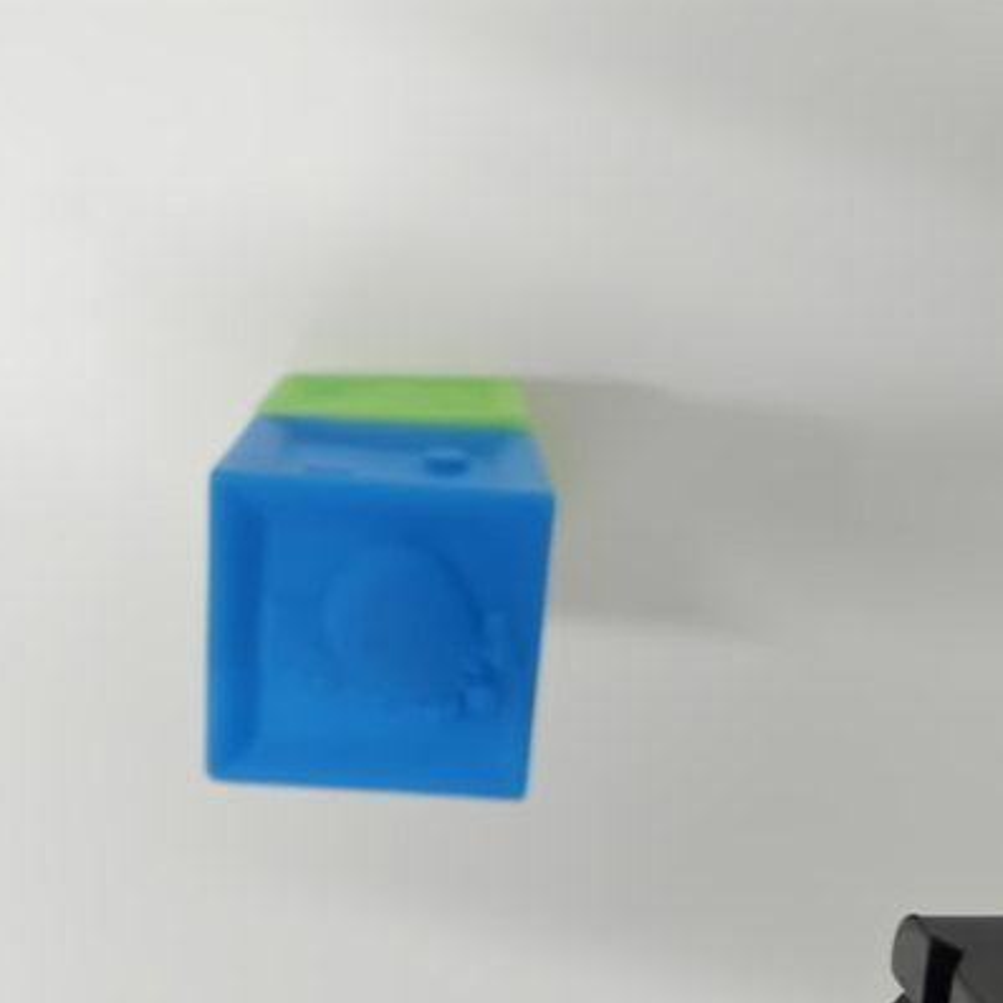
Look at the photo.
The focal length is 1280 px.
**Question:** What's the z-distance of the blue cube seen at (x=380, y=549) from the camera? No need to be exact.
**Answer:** That's 20 cm.

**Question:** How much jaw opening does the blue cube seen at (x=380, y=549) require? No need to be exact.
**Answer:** It's about 5 cm across.

